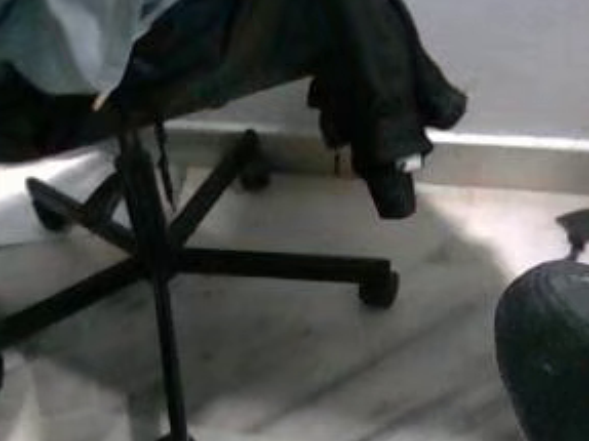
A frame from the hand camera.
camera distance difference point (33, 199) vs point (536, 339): 113.9 cm
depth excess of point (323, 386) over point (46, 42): 44.9 cm
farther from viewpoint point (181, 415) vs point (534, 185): point (534, 185)
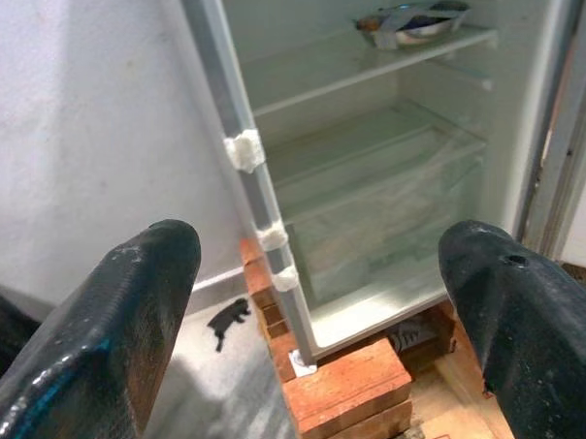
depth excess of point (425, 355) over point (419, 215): 16.5 cm
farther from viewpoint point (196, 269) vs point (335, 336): point (335, 336)
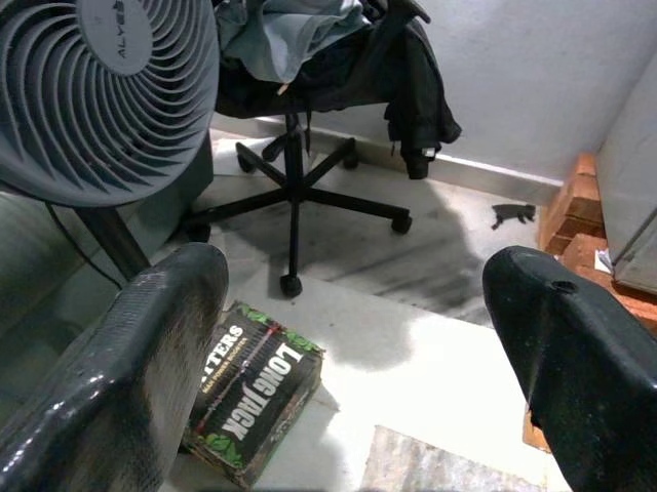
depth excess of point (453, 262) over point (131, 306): 97.9 cm
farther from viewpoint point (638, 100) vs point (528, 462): point (638, 100)
